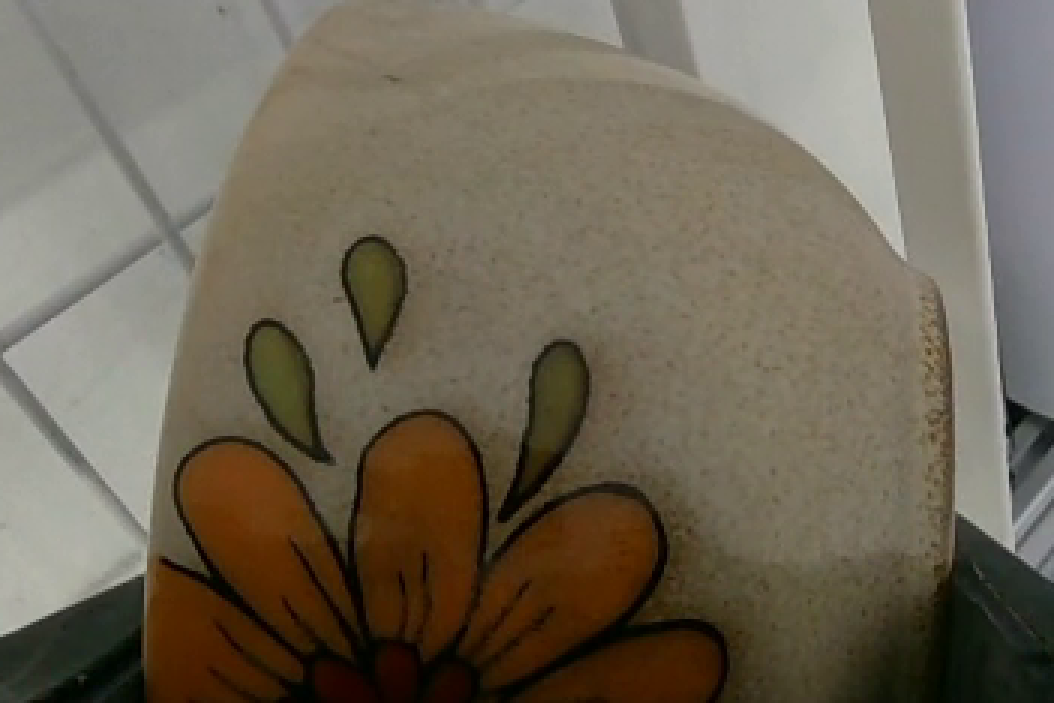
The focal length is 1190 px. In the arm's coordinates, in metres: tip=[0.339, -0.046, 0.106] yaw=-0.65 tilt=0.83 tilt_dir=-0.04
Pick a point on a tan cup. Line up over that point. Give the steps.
Tan cup: at (557, 485)
Where the gripper would land: (266, 292)
Gap right in the image ≈ -0.033 m, after correcting for the viewing angle (in raw pixels, the point is right of the landing spot)
Gap up in the image ≈ 0.032 m, after correcting for the viewing angle (in raw pixels, the point is below the landing spot)
Image right, in the arm's axes = (cos(yaw), sin(yaw)) = (cos(-0.65), sin(-0.65)) = (0.796, -0.605)
Image up, in the arm's axes = (-sin(yaw), cos(yaw)) = (0.605, 0.796)
Move = gap right · image right + gap up · image up = -0.033 · (0.796, -0.605) + 0.032 · (0.605, 0.796) = (-0.007, 0.045) m
Goal = tip + move = (0.339, -0.046) + (-0.007, 0.045) = (0.332, -0.001) m
Length of the move = √((-0.007)² + 0.045²) = 0.046 m
Lined up before the move (within 0.02 m)? 0.046 ≥ 0.02, so no
